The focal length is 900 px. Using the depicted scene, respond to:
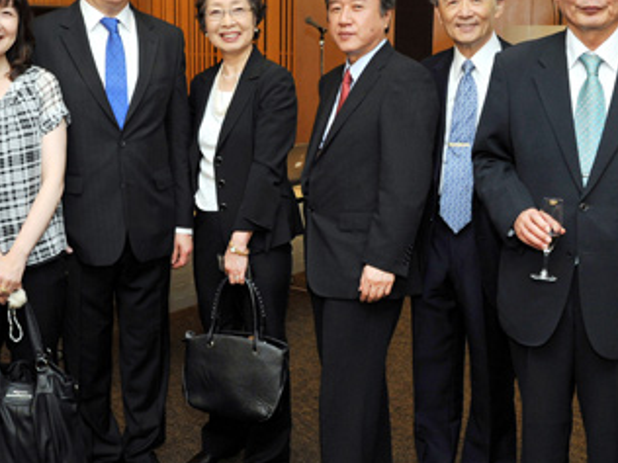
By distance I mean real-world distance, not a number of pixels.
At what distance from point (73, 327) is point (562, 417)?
1.66m

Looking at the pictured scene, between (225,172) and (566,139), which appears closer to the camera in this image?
(566,139)

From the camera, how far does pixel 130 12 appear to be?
315cm

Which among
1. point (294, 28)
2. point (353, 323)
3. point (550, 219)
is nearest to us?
point (550, 219)

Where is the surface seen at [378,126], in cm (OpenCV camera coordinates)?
(22, -33, 282)

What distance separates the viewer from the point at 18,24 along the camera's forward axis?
9.23 ft

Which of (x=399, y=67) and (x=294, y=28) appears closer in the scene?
(x=399, y=67)

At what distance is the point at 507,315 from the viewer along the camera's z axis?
8.98 ft

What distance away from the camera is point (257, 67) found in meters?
3.22

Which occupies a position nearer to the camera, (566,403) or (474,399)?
(566,403)

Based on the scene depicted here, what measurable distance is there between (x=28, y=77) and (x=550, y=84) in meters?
1.61

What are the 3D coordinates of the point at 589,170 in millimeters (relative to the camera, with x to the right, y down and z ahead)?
(789, -171, 2572)

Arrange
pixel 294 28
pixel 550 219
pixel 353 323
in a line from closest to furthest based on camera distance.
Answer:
pixel 550 219
pixel 353 323
pixel 294 28

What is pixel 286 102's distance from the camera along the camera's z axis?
3.22 m

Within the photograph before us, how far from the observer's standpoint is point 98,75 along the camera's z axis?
300cm

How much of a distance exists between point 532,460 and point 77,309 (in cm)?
159

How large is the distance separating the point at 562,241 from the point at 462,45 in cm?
91

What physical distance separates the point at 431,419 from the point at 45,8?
574cm

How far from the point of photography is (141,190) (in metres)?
3.07

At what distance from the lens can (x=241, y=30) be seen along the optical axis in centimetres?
318

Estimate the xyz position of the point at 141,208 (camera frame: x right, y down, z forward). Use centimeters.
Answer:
(-58, -8, 308)

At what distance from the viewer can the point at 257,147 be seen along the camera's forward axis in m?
3.18

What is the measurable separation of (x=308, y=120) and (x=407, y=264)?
7.13 meters
